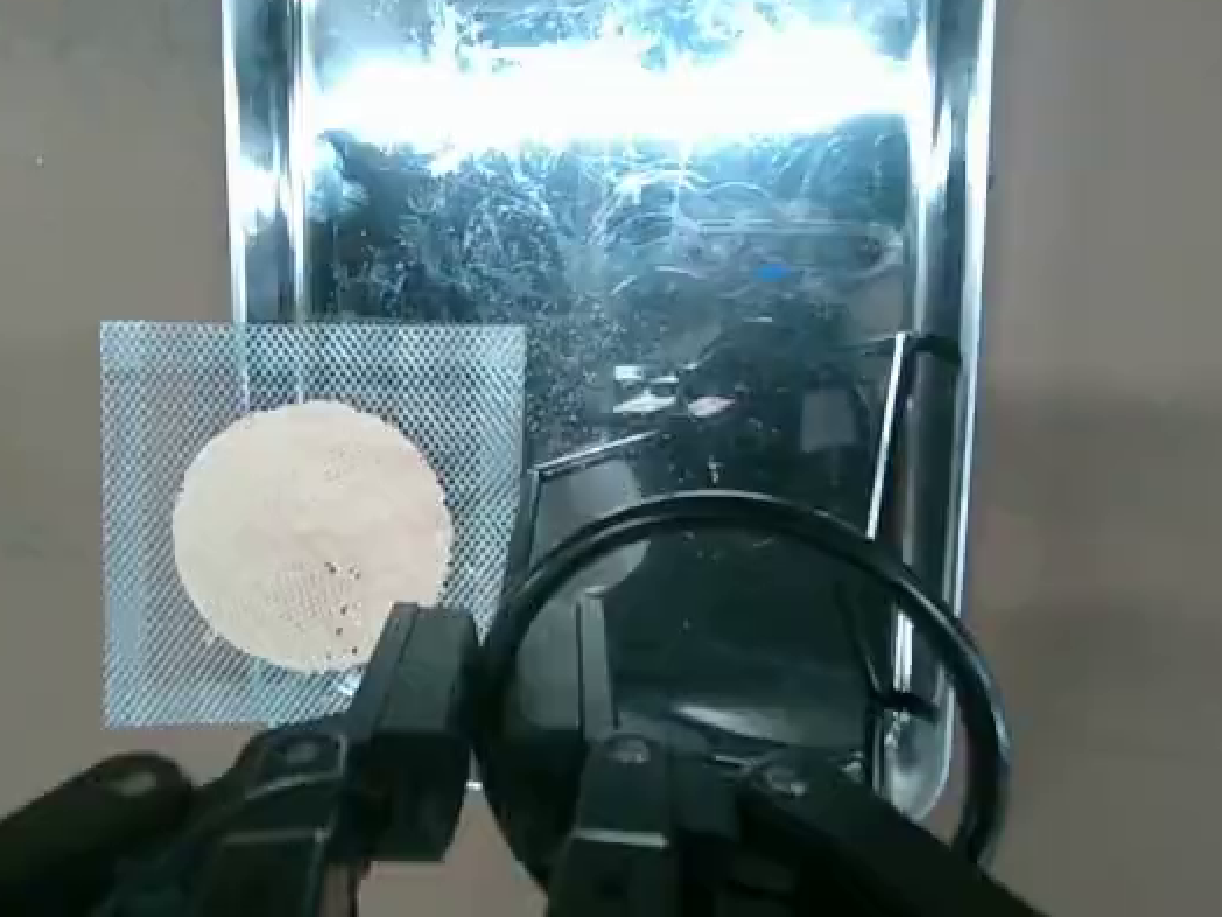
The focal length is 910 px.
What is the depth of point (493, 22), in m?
0.257
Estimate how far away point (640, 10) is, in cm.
24.7
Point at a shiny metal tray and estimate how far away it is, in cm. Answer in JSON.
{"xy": [633, 94], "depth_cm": 25.0}
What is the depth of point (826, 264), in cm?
24.3
